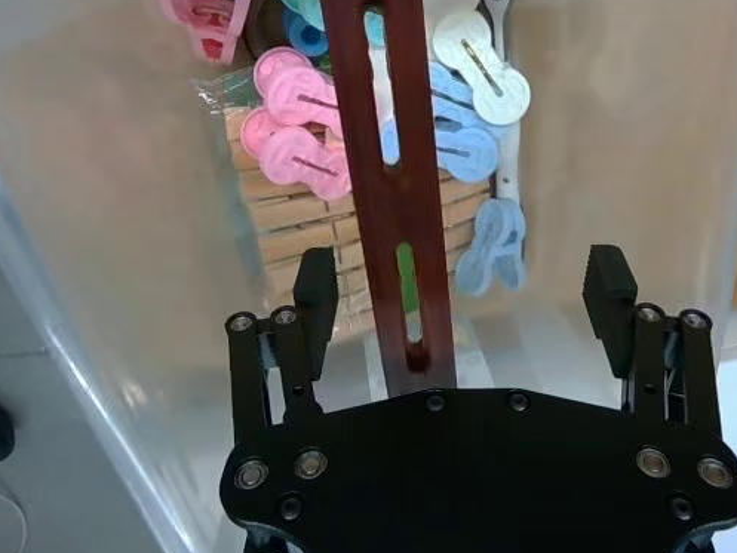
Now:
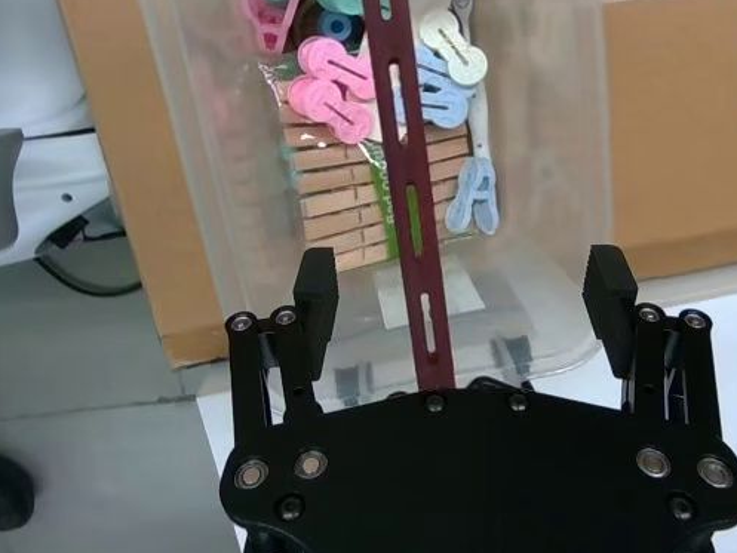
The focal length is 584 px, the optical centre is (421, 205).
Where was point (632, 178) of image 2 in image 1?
[693, 210]
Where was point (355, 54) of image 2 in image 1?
hidden
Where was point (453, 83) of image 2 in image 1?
[478, 119]
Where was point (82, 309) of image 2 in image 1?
hidden
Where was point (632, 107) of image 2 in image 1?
[708, 125]
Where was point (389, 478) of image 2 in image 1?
on the gripper
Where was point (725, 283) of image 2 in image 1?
out of view
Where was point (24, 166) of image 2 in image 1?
out of view
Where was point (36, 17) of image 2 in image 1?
out of view
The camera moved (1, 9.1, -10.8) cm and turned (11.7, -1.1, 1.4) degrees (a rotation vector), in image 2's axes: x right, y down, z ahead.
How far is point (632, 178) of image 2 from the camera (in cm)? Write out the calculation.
In image 1: (693, 210)
Lens distortion: small
Corrected for the turn = (693, 210) rotated by (-11.7, 1.1, -1.4) degrees = (714, 325)
Disparity in y = 325 - 178 = 147 px
Pixels from centre = 325 - 205 = 120 px
Depth = (focal length * move down - pixels from centre * move ahead) / disparity = (584 * 9.1 - 120 * (-10.8)) / 147 = (5314.4 - (-1296)) / 147 = 6610.4 / 147 = 45.0 cm
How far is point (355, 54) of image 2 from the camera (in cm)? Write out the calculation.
In image 1: hidden, so can't triangulate
Estimated depth ≈ 36.2 cm
